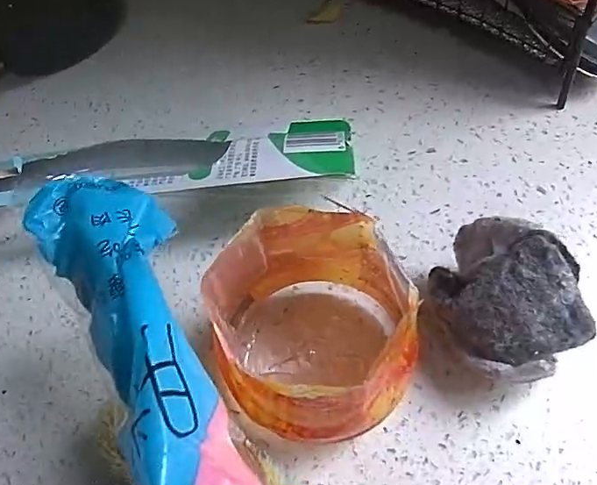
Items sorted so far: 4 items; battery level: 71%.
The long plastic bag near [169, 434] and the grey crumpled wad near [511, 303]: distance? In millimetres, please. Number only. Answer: 114
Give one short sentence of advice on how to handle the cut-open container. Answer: Grip it gently, since its thin plastic wall could bend and its cut rim may be sharp.
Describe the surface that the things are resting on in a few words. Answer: A white speckled surface
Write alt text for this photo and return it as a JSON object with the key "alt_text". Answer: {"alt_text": "A cut plastic container, a grey crumpled wad, a blue and pink plastic wrapper and some green and white packaging on a speckled surface."}
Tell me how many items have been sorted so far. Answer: So far, 4 items have been sorted.
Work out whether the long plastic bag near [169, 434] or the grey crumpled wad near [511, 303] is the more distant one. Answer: grey crumpled wad
